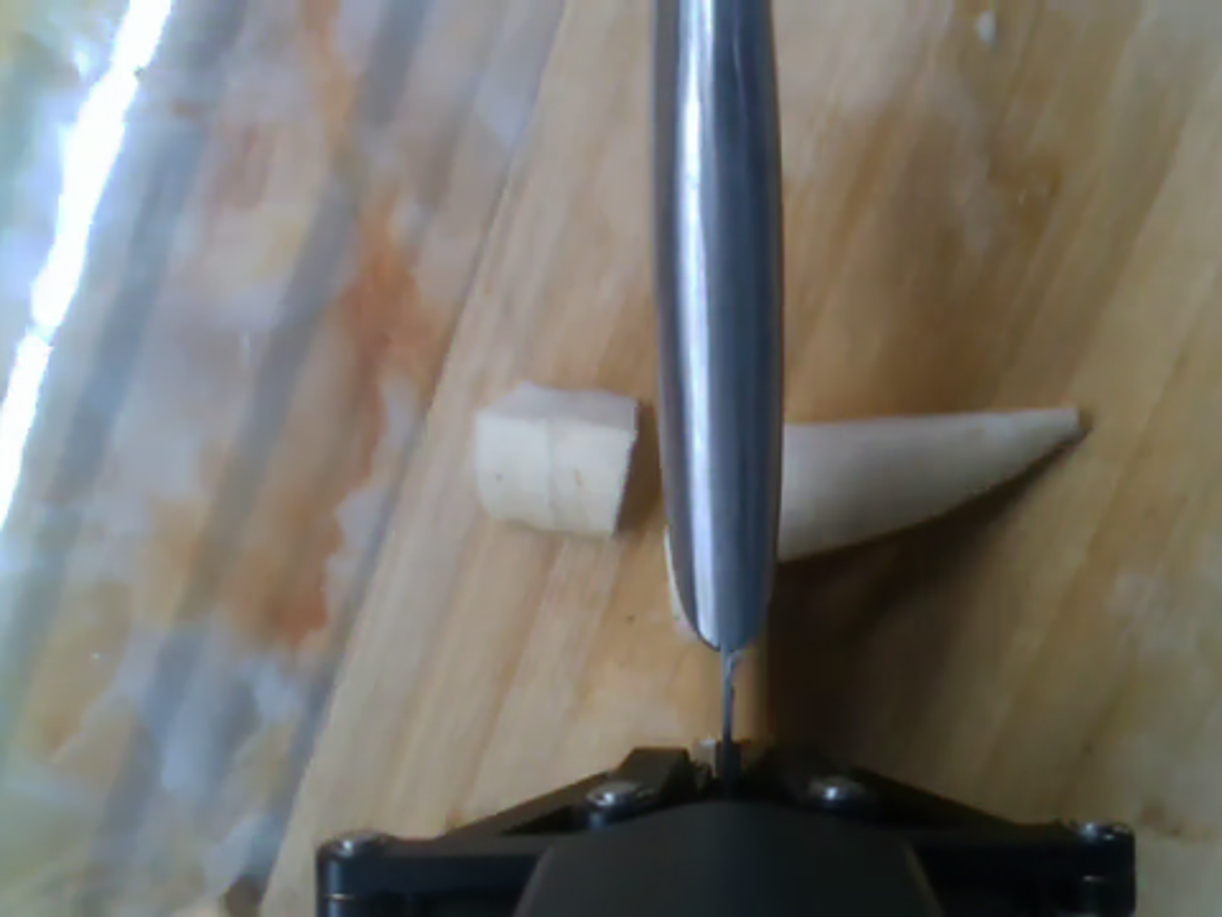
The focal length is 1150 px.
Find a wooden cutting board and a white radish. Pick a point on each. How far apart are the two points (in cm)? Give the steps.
Wooden cutting board: pixel (1174, 215), depth ~ 30.5 cm
White radish: pixel (556, 434), depth ~ 30.3 cm
Difference across the image ~ 17.3 cm
Depth difference = 30.5 - 30.3 = 0.2 cm
Total distance = sqrt(difference across the image**2 + depth difference**2) = sqrt(17.3**2 + 0.2**2) = 17.3 cm
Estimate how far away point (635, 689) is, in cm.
32.6
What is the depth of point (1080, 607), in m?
0.32
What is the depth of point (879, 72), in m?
0.30
